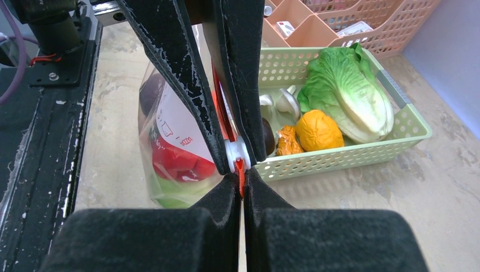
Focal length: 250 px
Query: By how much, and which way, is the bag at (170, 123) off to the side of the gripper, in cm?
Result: Left 5.1 centimetres
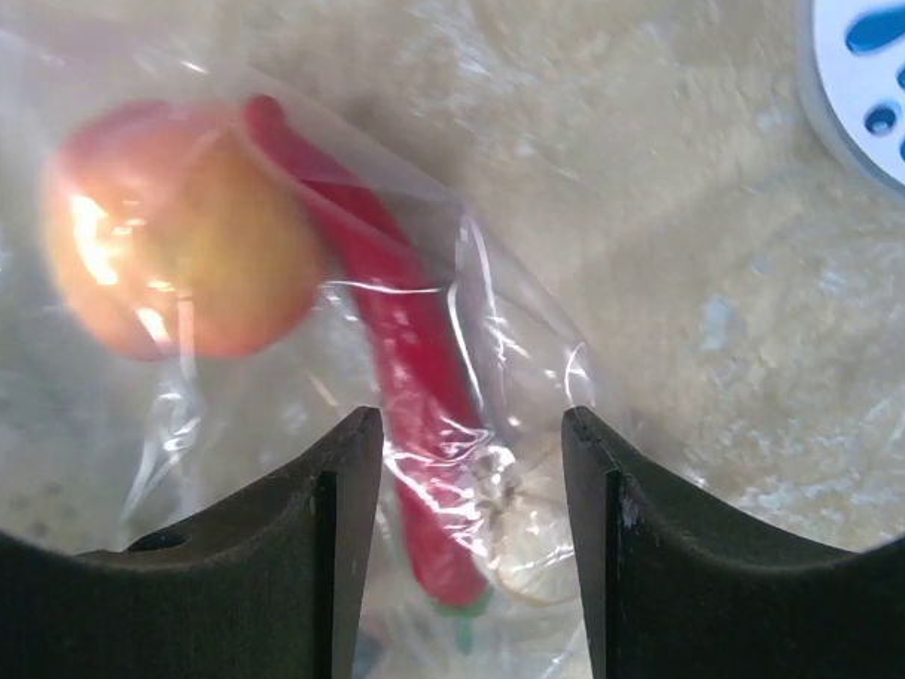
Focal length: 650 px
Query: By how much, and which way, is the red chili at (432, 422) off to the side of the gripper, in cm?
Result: Left 1.2 centimetres
